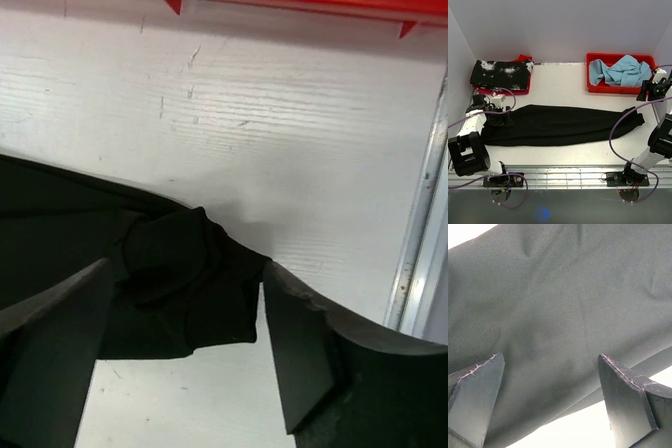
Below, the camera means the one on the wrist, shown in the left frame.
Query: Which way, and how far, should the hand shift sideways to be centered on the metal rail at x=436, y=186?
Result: Right: 16.8 centimetres.
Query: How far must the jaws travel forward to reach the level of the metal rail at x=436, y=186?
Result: About 10.2 centimetres.
